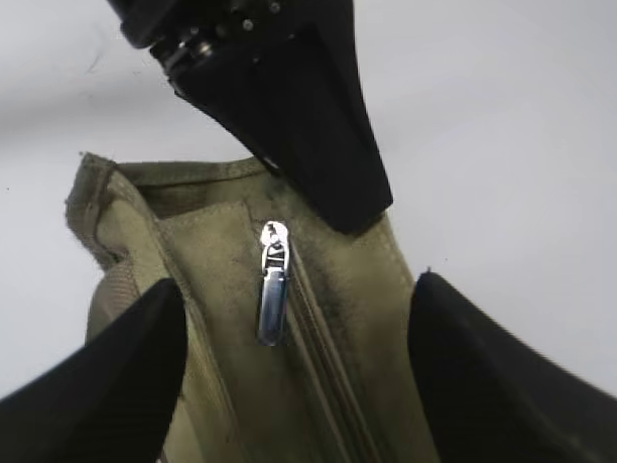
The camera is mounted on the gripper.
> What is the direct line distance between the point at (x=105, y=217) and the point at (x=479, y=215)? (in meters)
0.304
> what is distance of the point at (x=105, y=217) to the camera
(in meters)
0.174
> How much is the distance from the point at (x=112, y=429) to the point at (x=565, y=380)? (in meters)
0.070
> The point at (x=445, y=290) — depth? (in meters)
0.109
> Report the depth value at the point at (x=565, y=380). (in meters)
0.078
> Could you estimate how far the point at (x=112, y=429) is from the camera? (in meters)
0.078
